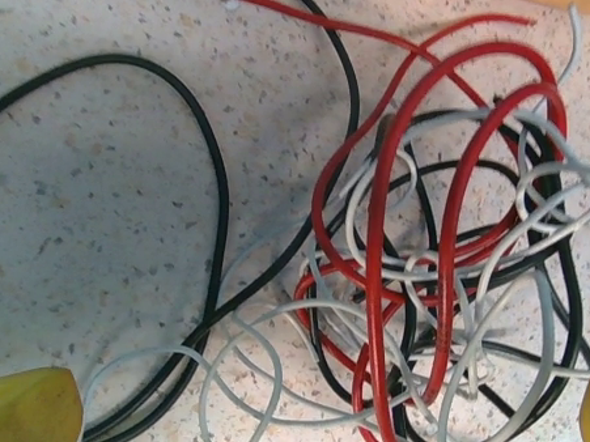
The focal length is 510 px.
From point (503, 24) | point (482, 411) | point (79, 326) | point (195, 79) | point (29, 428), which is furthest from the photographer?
point (503, 24)

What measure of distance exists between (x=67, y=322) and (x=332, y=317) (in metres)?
0.083

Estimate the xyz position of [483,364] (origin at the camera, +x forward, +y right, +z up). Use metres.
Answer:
(0.201, 0.076, -0.057)

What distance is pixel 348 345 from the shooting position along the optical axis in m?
0.179

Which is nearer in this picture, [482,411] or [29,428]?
[29,428]

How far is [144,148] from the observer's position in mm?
164

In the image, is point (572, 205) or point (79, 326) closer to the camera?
point (79, 326)

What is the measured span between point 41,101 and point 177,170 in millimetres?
44

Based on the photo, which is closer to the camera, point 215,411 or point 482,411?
point 215,411

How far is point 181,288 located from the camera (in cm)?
16.3

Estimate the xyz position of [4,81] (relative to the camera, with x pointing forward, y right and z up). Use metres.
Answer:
(0.152, -0.085, 0.041)

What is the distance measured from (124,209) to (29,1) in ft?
0.227

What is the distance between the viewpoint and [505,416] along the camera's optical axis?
0.202m

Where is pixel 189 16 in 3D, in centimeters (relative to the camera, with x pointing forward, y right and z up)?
(17.4, -3.6, 7.0)

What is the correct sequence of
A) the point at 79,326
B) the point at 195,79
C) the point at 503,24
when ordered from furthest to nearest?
the point at 503,24 → the point at 195,79 → the point at 79,326

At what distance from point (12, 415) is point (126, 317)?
7.8 centimetres

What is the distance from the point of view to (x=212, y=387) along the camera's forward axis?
163 mm

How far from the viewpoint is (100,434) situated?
149 millimetres

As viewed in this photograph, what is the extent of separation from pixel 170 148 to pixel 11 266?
0.188ft

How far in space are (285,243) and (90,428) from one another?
0.265 ft

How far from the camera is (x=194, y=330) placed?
15.9 centimetres

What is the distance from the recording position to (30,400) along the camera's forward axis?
0.083 metres

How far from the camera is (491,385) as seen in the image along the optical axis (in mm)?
201
